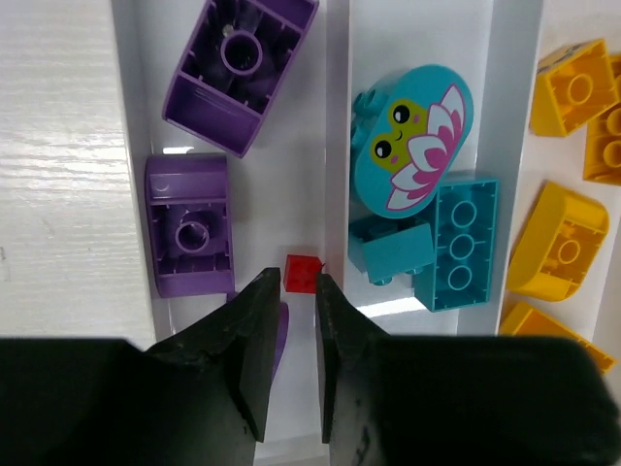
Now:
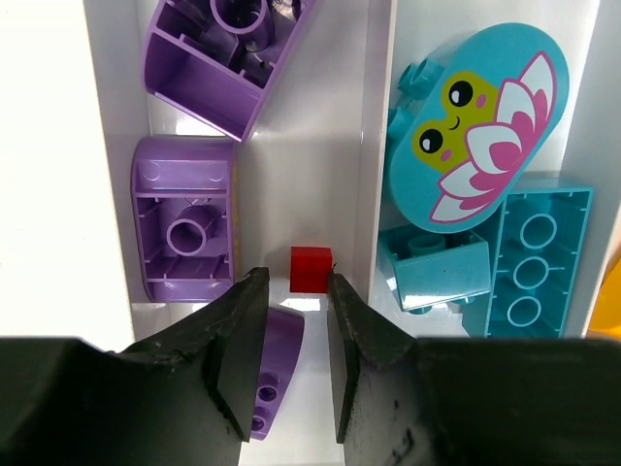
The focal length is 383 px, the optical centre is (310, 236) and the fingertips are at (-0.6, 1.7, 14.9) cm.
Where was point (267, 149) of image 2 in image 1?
[256, 163]
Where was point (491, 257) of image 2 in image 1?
[432, 235]
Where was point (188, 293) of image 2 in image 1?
[193, 286]
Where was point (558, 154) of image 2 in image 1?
[472, 157]
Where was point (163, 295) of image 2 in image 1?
[172, 289]
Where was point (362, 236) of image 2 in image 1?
[333, 229]
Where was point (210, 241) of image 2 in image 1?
[211, 239]
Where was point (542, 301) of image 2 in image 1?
[472, 268]
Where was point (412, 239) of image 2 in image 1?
[373, 227]
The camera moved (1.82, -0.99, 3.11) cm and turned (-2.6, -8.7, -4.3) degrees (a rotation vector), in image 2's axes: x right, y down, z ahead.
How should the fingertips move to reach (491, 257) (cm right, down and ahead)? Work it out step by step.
Match in image 1: (432, 235)
Lens distortion: small
Without the rotation = (432, 235) rotated by (2.6, 8.7, 4.3) degrees = (500, 229)
Shift in y = 229 - 257 = -28 px
Pixels from centre = 229 - 236 = -7 px
Depth = (focal length * move down - pixels from centre * move ahead) / shift = (383 * (-0.99) - (-7) * 3.11) / (-28) = (-379.17 - (-21.77)) / (-28) = -357.4 / (-28) = 12.8 cm
Right of the camera = (x - centre x) * depth / focal length = (491 - 310) * 12.8 / 383 = 6.0 cm
Down from the camera = (y - centre y) * depth / focal length = (257 - 236) * 12.8 / 383 = 0.7 cm
Offset = (right, down, depth) - fingertips = (6.0, 0.7, 12.8) - (-0.6, 1.7, 14.9) = (6.6, -1.0, -2.1) cm
Between the fingers? no
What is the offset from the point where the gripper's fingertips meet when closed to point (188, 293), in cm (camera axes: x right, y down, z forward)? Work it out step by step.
Match in image 1: (193, 286)
Lens distortion: small
Without the rotation = (193, 286) rotated by (2.6, 8.7, 4.3) degrees = (252, 261)
Shift in x = 252 - 188 = 64 px
Pixels from centre = 252 - 310 = -58 px
Depth = (focal length * move right - pixels from centre * move ahead) / shift = (383 * 1.82 - (-58) * 3.11) / 64 = (697.06 - (-180.38)) / 64 = 877.44 / 64 = 13.7 cm
Right of the camera = (x - centre x) * depth / focal length = (188 - 310) * 13.7 / 383 = -4.4 cm
Down from the camera = (y - centre y) * depth / focal length = (293 - 236) * 13.7 / 383 = 2.0 cm
Offset = (right, down, depth) - fingertips = (-4.4, 2.0, 13.7) - (-0.6, 1.7, 14.9) = (-3.8, 0.3, -1.2) cm
Between the fingers? maybe
